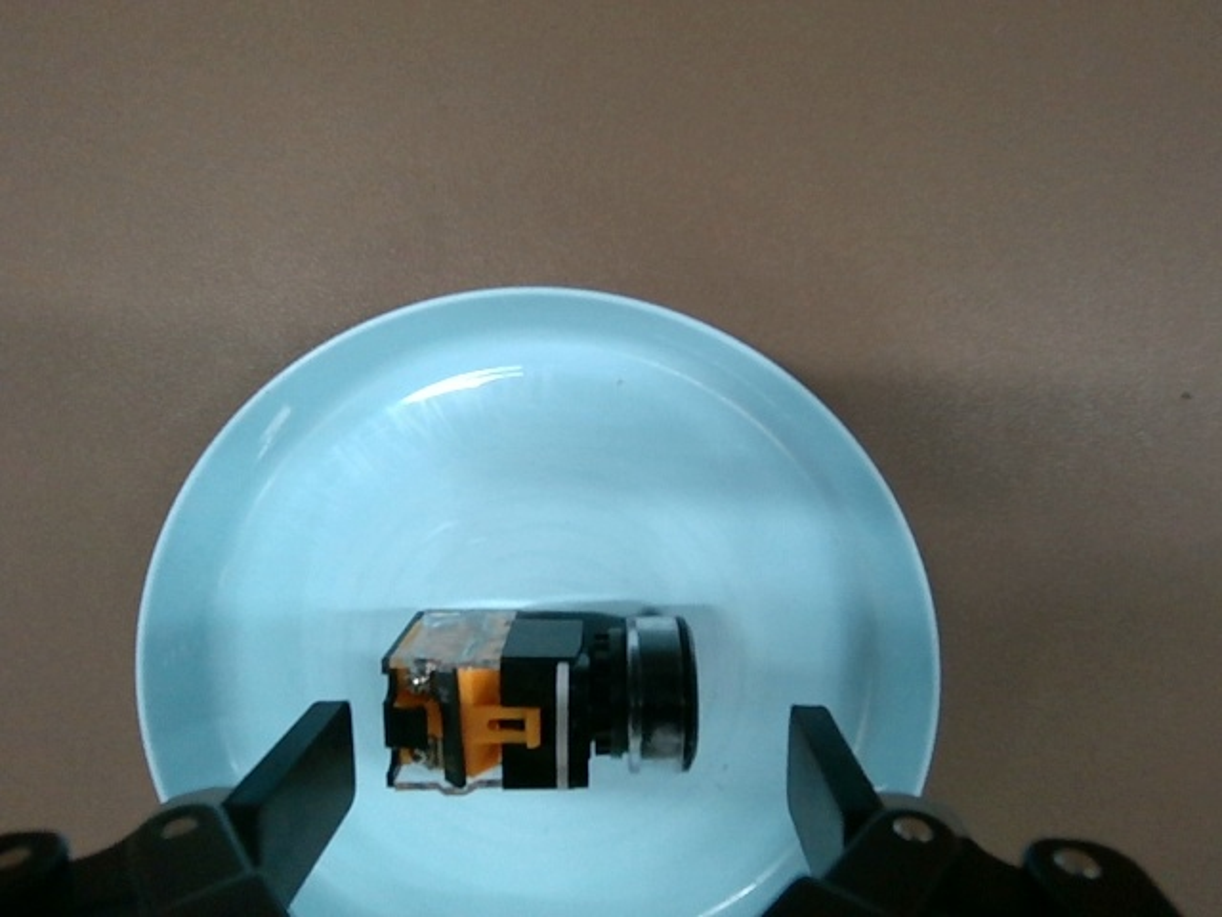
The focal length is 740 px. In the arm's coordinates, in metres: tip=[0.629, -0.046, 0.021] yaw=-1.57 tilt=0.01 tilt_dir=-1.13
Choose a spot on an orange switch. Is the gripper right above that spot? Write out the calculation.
Orange switch: pixel (539, 700)
Spot straight below the gripper: (570, 746)
Offset right in the picture ≈ -0.006 m
Offset up in the picture ≈ 0.014 m
Picture right, in the arm's axes = (cos(yaw), sin(yaw)) = (cos(-1.57), sin(-1.57)) = (0.001, -1.000)
Picture up, in the arm's axes = (-sin(yaw), cos(yaw)) = (1.000, 0.001)
Move = offset right × picture right + offset up × picture up = -0.006 × (0.001, -1.000) + 0.014 × (1.000, 0.001) = (0.014, 0.006) m
Target = tip + move = (0.629, -0.046) + (0.014, 0.006) = (0.643, -0.040) m
Length of the move = √(0.014² + 0.006²) = 0.015 m
Lined up (within 0.02 m)? 0.015 < 0.02, so yes
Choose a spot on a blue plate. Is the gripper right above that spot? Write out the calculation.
Blue plate: pixel (249, 518)
Spot straight below the gripper: (570, 746)
Offset right in the picture ≈ -0.075 m
Offset up in the picture ≈ 0.050 m
Picture right, in the arm's axes = (cos(yaw), sin(yaw)) = (cos(-1.57), sin(-1.57)) = (0.001, -1.000)
Picture up, in the arm's axes = (-sin(yaw), cos(yaw)) = (1.000, 0.001)
Move = offset right × picture right + offset up × picture up = -0.075 × (0.001, -1.000) + 0.050 × (1.000, 0.001) = (0.050, 0.075) m
Target = tip + move = (0.629, -0.046) + (0.050, 0.075) = (0.679, 0.029) m
Length of the move = √(0.050² + 0.075²) = 0.090 m
Lined up (within 0.02 m)? 0.090 ≥ 0.02, so no
